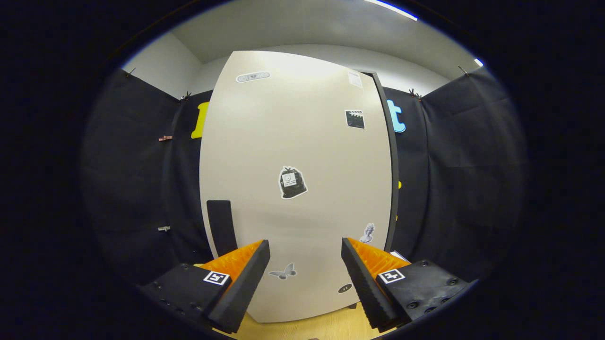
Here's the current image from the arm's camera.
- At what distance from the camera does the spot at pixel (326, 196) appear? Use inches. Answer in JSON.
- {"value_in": 10.0}
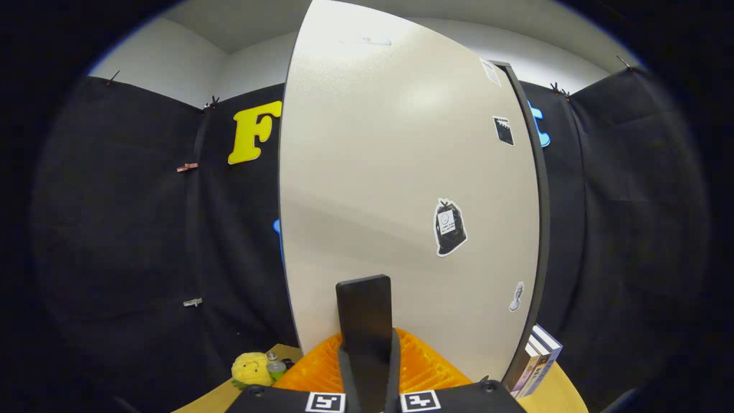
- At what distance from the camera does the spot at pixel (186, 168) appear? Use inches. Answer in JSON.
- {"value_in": 34.1}
